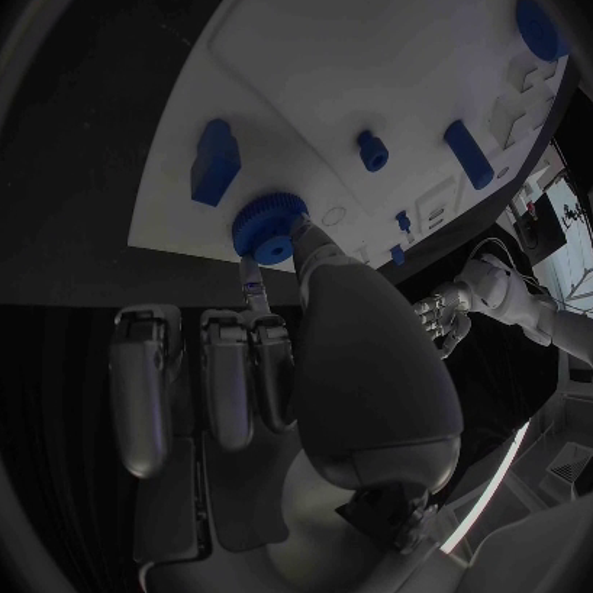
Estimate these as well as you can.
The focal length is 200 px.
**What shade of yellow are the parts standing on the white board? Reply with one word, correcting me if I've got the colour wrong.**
Blue

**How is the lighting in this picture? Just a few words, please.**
Dim and rather dark

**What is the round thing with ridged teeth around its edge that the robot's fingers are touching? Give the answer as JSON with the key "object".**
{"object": "gear"}

**Can you tell me which is farther away, the board seen at <335, 74> or the surface at <445, 139>?**
The surface at <445, 139>.

**Say how far the surface at <186, 205> is from the wheel seen at <264, 224>.**
Approximately 5.1 cm.

